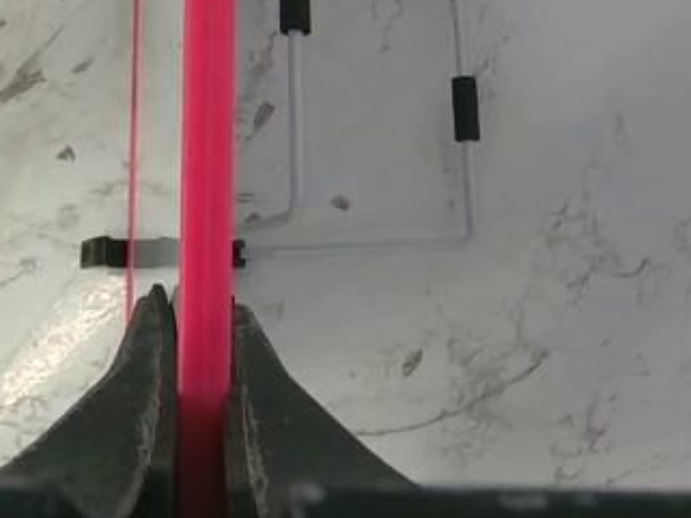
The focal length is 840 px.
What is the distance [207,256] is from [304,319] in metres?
0.272

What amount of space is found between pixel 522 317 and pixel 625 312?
0.039 meters

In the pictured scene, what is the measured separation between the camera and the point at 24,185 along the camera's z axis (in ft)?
1.312

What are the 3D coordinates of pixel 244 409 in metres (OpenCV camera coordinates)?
(-0.012, 0.017, 0.097)

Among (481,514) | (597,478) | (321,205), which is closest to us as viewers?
(481,514)

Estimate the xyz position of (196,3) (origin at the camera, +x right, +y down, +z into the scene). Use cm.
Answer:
(-1.8, -3.1, 9.9)

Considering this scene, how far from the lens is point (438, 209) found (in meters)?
0.367

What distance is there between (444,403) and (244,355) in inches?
9.94

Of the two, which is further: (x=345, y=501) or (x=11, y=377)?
(x=11, y=377)

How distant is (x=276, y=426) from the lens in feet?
0.302

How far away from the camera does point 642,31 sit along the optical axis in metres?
0.362

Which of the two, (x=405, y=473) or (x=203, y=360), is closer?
(x=203, y=360)

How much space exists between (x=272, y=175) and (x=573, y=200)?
127 millimetres

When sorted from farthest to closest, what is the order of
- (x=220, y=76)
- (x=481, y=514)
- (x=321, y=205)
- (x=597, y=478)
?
(x=321, y=205) > (x=597, y=478) > (x=220, y=76) > (x=481, y=514)

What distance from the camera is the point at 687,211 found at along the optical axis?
0.351m

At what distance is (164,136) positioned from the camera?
391mm

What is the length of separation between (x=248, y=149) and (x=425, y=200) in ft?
0.273

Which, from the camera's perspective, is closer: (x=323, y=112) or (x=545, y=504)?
(x=545, y=504)

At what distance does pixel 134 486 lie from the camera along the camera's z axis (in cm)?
7.2

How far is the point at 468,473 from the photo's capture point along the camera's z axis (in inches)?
13.87

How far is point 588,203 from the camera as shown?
1.173 ft

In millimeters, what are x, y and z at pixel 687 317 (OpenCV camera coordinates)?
(130, 22, 347)

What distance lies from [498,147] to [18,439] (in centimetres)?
25.6
